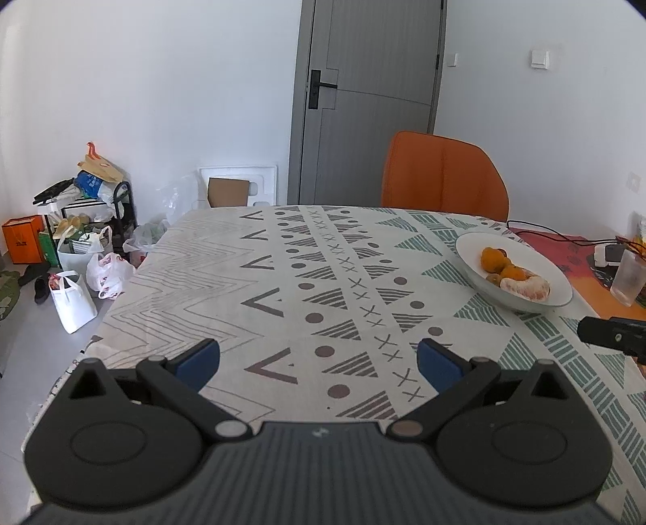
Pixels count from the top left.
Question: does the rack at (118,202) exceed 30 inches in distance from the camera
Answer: Yes

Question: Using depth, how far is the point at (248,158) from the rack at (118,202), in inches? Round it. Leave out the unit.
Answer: 32

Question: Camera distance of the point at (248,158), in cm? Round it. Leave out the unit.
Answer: 160

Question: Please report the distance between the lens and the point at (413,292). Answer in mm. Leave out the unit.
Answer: 360

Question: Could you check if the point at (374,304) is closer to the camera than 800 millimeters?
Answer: Yes

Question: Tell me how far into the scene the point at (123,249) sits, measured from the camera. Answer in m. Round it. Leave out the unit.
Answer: 1.42

